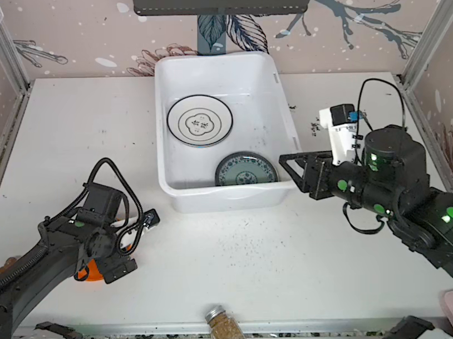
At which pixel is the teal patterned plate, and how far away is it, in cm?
(242, 168), 101.9 cm
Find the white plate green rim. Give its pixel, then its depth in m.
(195, 120), 1.111 m
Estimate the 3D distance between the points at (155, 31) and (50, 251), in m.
0.73
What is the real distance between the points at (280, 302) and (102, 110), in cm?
69.2
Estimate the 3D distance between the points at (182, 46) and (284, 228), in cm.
58.4
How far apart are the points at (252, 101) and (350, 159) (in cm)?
56.2
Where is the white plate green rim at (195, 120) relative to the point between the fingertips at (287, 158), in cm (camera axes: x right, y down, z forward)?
-16.2, -6.2, 40.3
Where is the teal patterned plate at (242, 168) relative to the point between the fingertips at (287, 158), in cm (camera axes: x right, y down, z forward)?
-4.1, 5.7, 31.1
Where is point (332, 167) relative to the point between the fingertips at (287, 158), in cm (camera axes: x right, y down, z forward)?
4.8, 0.4, -9.2
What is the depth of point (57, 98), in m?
1.22
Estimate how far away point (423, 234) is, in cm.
48.7
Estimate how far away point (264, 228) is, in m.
0.93
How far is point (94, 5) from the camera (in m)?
1.08
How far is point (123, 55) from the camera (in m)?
1.22
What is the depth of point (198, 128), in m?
1.10
